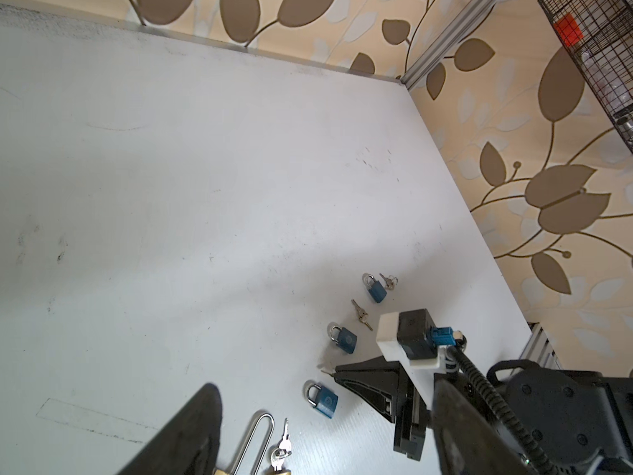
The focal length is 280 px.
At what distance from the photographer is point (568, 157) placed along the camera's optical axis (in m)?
0.606

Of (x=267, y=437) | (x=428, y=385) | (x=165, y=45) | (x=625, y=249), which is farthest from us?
(x=625, y=249)

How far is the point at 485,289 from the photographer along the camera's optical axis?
2.045 ft

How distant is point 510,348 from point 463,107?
0.583 metres

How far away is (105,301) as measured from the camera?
0.874 feet

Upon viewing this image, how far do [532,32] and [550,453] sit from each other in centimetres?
78.7

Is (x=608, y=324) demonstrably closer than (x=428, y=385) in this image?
No

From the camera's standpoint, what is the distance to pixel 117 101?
34.1 centimetres

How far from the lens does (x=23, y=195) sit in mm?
265

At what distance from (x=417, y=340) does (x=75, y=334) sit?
28.6 cm

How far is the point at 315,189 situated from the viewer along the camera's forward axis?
45.7 centimetres

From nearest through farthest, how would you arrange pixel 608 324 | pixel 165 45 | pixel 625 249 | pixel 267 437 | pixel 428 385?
pixel 428 385 < pixel 267 437 < pixel 165 45 < pixel 625 249 < pixel 608 324

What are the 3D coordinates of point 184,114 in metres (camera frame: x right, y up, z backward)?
(-0.175, 0.153, -0.381)

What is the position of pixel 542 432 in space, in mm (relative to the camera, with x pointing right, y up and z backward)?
(158, -127, -186)

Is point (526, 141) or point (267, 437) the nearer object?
point (267, 437)

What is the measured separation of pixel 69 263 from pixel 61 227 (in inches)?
1.34

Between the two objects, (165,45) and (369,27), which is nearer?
(165,45)

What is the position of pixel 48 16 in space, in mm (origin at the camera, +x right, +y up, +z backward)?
(-306, 237, -336)

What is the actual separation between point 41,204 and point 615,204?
0.937 meters

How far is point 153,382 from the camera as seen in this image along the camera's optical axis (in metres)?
0.262

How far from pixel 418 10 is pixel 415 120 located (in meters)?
0.223

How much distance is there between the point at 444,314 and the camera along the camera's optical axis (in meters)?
0.514

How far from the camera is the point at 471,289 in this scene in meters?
0.592
